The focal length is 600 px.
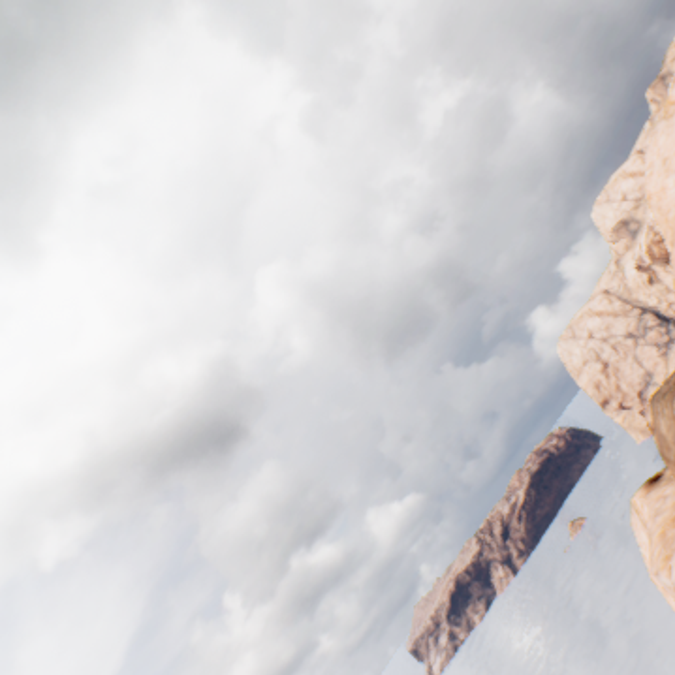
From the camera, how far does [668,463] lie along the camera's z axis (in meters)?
17.1

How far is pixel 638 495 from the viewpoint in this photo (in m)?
34.8

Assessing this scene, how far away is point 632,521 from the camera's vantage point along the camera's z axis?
3784 centimetres

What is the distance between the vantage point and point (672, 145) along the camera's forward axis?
25.1 metres

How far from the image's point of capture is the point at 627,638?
9211 cm

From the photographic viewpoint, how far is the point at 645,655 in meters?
83.3

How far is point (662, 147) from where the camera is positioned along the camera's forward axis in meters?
25.7

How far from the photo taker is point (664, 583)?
2726cm
